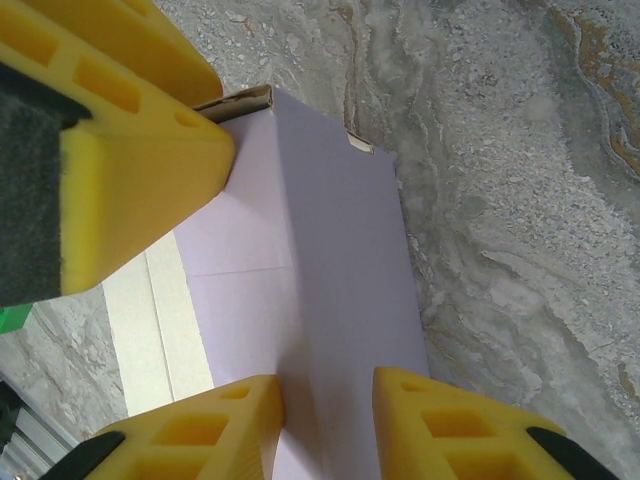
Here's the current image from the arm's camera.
Prompt: Does the hand's line of travel pass the paper box located at (x=296, y=255) at a distance of 2 centimetres or less? (yes/no)
Response: No.

Prompt: Can you tell how far the paper box located at (x=296, y=255) is from the camera? [centimeters] Round it. Don't use digits.
Response: Nine centimetres.

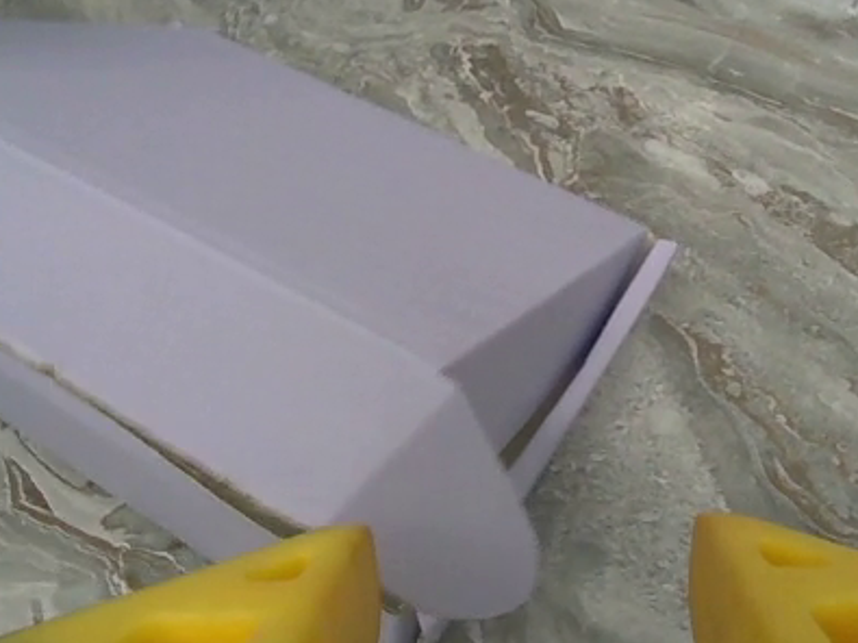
Prompt: Does the hand's line of travel pass the paper box located at (x=250, y=294) at a distance of 3 centimetres or less? (yes/no)
Response: No.

Prompt: Can you tell how far the paper box located at (x=250, y=294) is from the camera? [centimeters] Round it. Don't use digits.
Response: Fifteen centimetres.

